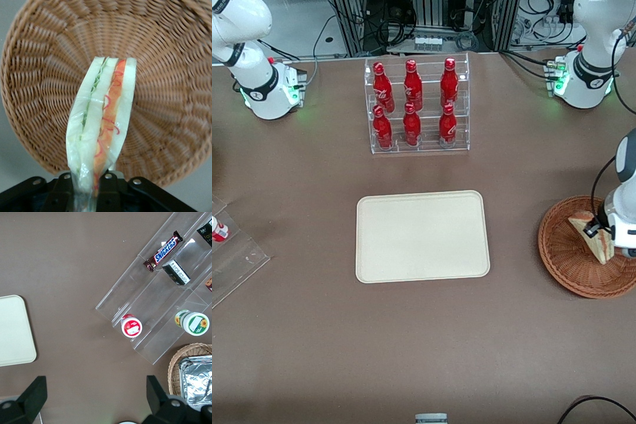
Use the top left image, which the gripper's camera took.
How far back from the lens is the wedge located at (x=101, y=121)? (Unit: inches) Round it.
Depth: 5 in.
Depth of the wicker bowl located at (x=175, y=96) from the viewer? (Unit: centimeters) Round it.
Roughly 24 cm from the viewpoint.
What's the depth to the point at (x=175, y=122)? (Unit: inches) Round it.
Depth: 10 in.
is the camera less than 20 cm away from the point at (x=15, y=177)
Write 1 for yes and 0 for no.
0
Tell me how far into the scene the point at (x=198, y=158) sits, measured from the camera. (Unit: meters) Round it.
It's 0.21 m away.
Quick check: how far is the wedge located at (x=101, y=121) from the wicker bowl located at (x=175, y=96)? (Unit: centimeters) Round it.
It comes to 15 cm.
